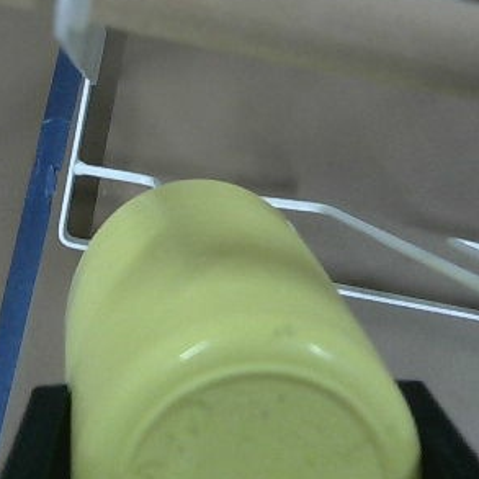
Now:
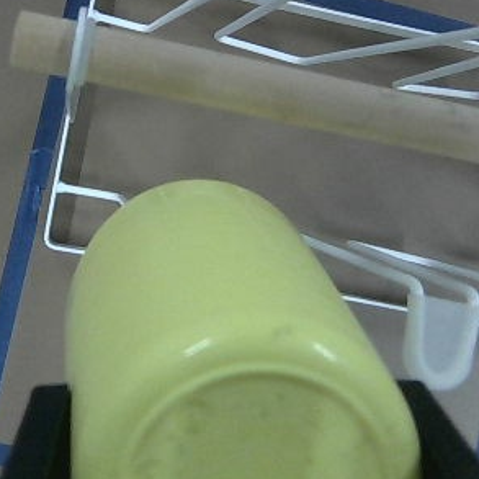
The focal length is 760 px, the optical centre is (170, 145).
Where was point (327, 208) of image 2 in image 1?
[421, 195]
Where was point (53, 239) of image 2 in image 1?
[69, 233]
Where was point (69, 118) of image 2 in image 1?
[90, 80]
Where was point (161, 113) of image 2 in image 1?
[207, 73]
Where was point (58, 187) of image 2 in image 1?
[75, 167]
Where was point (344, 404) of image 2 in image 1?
moved
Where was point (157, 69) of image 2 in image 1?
out of view
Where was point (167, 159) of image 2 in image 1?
[215, 132]
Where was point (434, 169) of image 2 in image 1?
out of view
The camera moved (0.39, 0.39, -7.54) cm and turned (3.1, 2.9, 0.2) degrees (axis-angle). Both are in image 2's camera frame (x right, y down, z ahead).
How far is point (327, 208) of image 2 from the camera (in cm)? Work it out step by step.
In image 1: (421, 195)
Lens distortion: small
Without the rotation = (421, 195) rotated by (-3.1, -2.9, -0.2) degrees = (380, 235)
Parallax in x = 380 - 327 = 53 px
Pixels from centre = 380 - 170 = 210 px
Depth = (focal length * move right - pixels from centre * move ahead) / parallax = (760 * 0.39 - 210 * (-7.54)) / 53 = (296.4 - (-1583.4)) / 53 = 1879.8 / 53 = 35.5 cm
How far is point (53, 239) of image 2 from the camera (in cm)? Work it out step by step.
In image 1: (69, 233)
Lens distortion: small
Without the rotation = (69, 233) rotated by (-3.1, -2.9, -0.2) degrees = (29, 276)
Parallax in y = 276 - 239 = 37 px
Pixels from centre = 276 - 145 = 131 px
Depth = (focal length * move down - pixels from centre * move ahead) / parallax = (760 * 0.39 - 131 * (-7.54)) / 37 = (296.4 - (-987.74)) / 37 = 1284.14 / 37 = 34.7 cm
